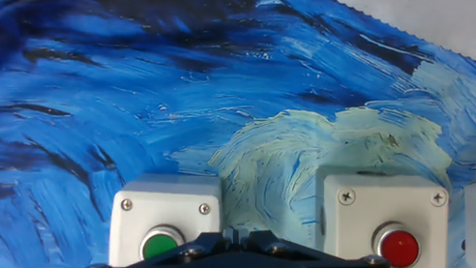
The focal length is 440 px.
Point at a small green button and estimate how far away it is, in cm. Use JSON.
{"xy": [160, 243], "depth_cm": 28.5}
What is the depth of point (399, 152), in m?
0.37
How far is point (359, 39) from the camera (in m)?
0.36
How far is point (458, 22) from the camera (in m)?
0.36
